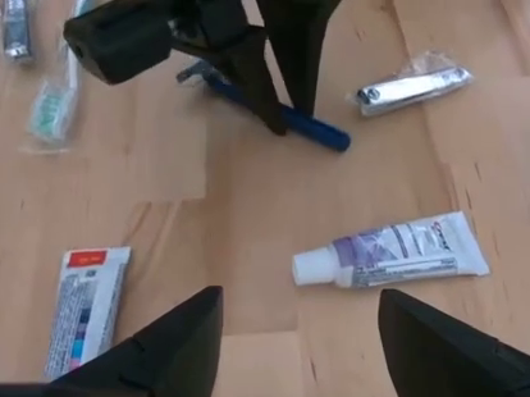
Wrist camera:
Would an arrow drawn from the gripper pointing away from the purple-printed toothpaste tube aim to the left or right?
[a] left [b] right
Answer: a
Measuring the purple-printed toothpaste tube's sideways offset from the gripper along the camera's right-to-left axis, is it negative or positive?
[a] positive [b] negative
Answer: b
